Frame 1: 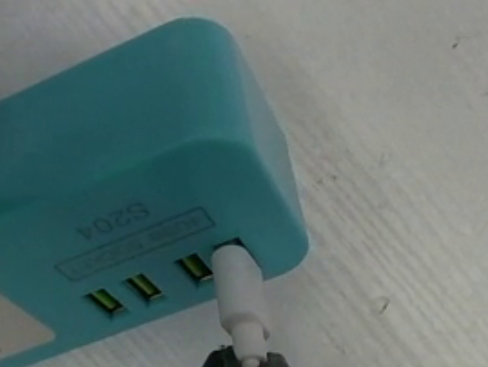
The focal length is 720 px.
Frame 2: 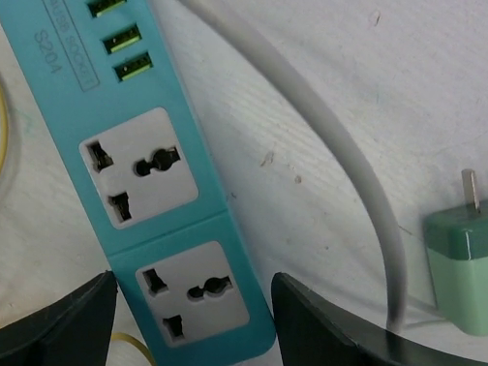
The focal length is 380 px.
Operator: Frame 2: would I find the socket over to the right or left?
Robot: Left
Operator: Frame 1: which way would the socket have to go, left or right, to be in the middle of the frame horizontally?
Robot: Right
